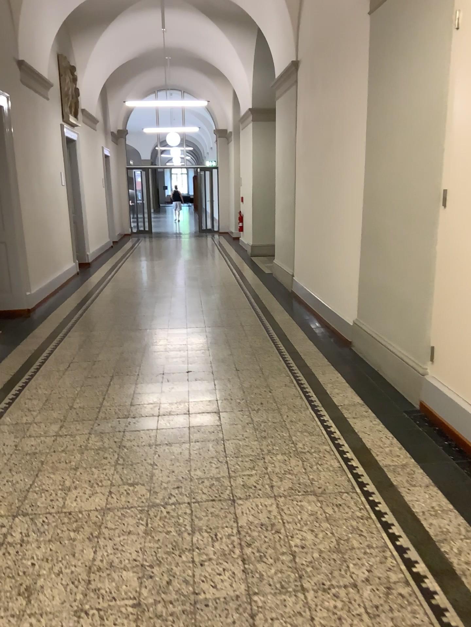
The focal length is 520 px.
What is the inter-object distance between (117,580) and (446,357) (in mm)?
2255

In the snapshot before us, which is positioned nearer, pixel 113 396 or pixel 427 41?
pixel 427 41

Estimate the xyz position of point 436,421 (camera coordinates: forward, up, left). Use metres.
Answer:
(3.25, -0.68, -1.25)

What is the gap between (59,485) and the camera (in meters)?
2.63

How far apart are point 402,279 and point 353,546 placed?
6.92ft

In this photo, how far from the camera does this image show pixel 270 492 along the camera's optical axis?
2.55 m

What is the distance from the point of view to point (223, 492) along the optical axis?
2.55m

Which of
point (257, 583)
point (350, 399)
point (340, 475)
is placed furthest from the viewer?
point (350, 399)

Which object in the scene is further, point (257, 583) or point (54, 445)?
point (54, 445)

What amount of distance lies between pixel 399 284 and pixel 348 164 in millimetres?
1495

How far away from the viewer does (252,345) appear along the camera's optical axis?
489 cm

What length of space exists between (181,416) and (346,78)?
3.30 m

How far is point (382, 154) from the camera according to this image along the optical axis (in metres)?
4.04

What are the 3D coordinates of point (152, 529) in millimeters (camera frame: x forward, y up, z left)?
(2279, -952, 369)

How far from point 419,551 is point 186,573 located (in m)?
0.95

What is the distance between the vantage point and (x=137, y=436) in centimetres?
313

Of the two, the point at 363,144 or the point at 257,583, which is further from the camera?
the point at 363,144

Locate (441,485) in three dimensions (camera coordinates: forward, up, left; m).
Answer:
(2.58, -0.86, -1.01)

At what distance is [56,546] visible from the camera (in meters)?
2.18

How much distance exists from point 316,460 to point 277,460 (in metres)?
0.21

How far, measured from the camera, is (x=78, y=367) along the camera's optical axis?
436 cm

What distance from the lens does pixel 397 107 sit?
3.70 m

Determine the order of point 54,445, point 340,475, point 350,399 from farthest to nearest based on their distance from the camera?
1. point 350,399
2. point 54,445
3. point 340,475
